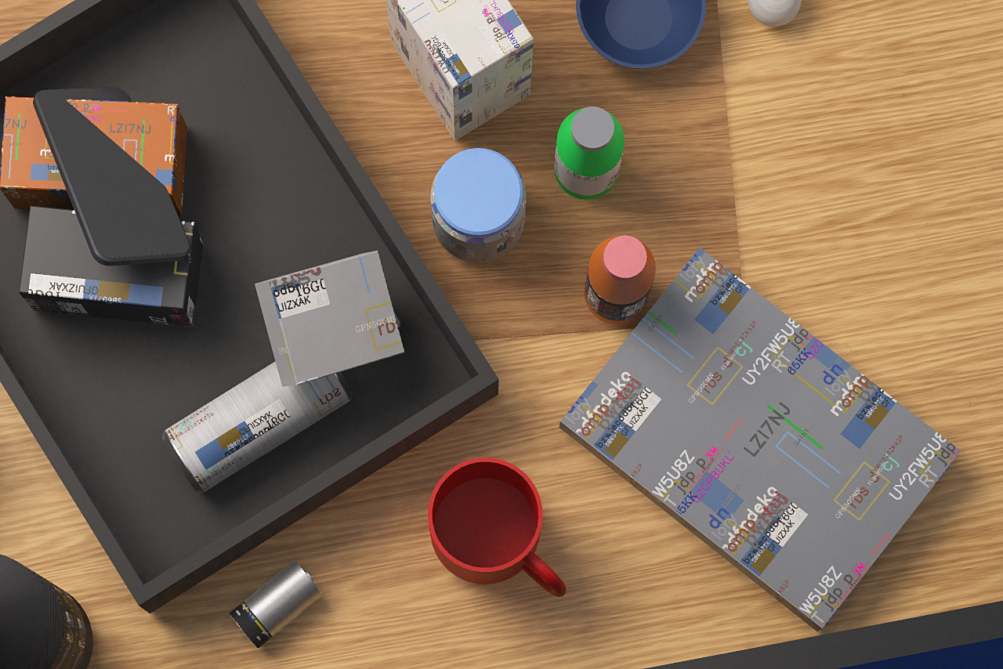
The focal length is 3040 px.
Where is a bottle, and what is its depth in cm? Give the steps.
Pixel: (619, 279)
Edges: (587, 271), (651, 287)
Apparent size = √((651 - 587)² + (287 - 271)²) = 66 px
Real size ≈ 4.6 cm
Distance = focal length × real size / apparent size = 3040 × 4.6 / 66 = 211.9 cm
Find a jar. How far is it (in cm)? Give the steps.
Pixel: (478, 205)
Edges: (431, 205), (525, 205)
Apparent size = 525 - 431 = 94 px
Real size ≈ 6.7 cm
Distance = focal length × real size / apparent size = 3040 × 6.7 / 94 = 216.7 cm
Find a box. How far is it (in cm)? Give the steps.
Pixel: (329, 318)
Edges: (268, 336), (391, 301)
Apparent size = √((391 - 268)² + (336 - 301)²) = 128 px
Real size ≈ 9.3 cm
Distance = focal length × real size / apparent size = 3040 × 9.3 / 128 = 220.9 cm
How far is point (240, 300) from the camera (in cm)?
224.8
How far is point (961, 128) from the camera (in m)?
2.279
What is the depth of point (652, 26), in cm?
228.4
